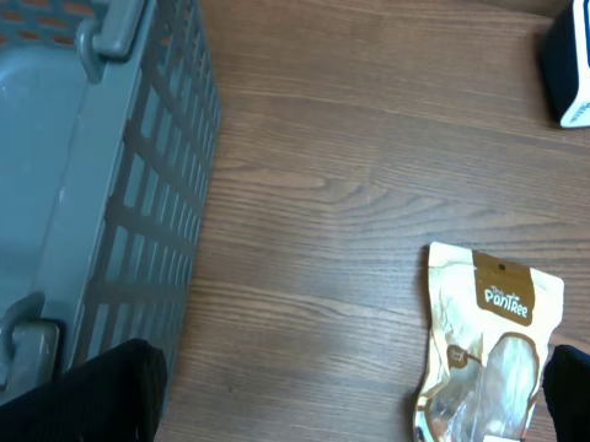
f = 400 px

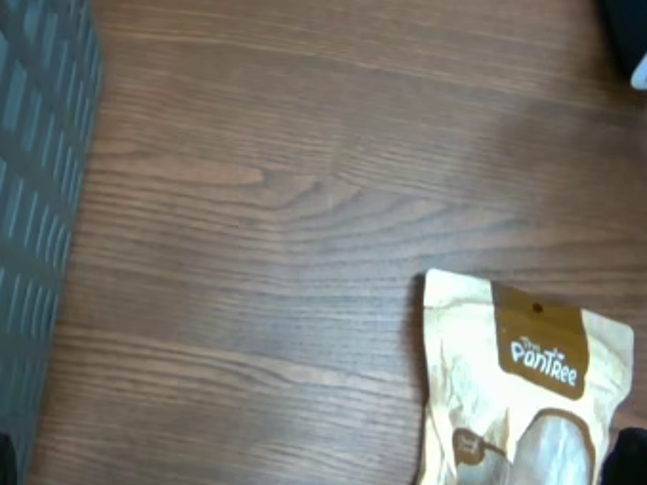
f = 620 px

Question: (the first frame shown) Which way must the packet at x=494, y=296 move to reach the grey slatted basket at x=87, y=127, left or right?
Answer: left

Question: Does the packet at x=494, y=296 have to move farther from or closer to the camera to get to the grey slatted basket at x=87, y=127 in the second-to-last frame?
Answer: closer

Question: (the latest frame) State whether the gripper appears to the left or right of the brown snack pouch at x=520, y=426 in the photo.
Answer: left

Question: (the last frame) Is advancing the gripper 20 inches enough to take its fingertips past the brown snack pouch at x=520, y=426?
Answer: Yes

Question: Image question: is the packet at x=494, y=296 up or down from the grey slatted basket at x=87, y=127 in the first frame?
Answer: down

